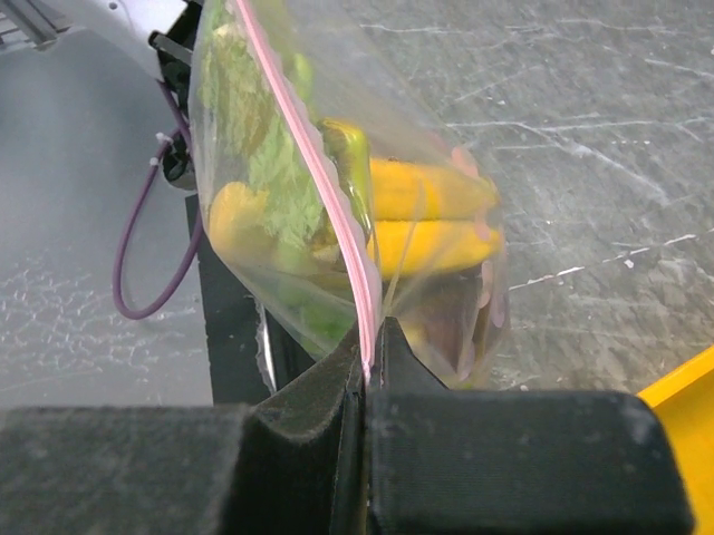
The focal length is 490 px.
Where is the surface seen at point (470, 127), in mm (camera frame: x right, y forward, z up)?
(114, 479, 141)

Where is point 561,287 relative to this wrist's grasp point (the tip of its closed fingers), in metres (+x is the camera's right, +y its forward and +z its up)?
(0.168, 0.250, 0.001)

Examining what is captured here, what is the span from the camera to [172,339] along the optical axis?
17.85 inches

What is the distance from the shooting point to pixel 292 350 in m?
0.42

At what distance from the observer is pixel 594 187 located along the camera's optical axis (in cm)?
42.6

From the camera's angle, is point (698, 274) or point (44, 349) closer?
point (698, 274)

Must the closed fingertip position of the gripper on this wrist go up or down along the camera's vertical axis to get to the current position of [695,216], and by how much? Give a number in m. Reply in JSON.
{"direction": "up", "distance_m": 0.062}

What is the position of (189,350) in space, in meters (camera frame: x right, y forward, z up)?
(-0.149, 0.445, -0.074)

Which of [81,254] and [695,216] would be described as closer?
[695,216]

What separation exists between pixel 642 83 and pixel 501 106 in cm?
14.1

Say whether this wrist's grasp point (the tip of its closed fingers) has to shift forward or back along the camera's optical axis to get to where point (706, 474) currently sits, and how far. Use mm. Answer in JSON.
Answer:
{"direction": "forward", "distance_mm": 175}

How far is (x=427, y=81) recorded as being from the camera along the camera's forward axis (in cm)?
51.2

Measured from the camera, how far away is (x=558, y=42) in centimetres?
49.6

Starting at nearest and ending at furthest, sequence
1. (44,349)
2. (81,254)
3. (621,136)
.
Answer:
1. (621,136)
2. (44,349)
3. (81,254)

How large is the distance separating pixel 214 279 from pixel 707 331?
42.7 cm

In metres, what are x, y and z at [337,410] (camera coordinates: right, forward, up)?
(-0.003, 0.077, -0.022)

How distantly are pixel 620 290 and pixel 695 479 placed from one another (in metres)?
0.15

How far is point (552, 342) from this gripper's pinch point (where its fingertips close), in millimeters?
283

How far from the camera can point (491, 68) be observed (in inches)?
19.73

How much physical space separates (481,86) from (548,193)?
0.471ft

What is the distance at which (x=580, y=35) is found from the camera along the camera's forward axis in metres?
0.49

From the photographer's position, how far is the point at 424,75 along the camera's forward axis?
51.6cm

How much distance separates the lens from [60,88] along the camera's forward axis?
61.6 centimetres

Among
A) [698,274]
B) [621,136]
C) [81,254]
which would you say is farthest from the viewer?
[81,254]

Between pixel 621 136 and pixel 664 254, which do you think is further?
pixel 621 136

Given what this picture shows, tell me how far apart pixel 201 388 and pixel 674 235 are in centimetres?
43.0

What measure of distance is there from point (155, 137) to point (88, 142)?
3.32 inches
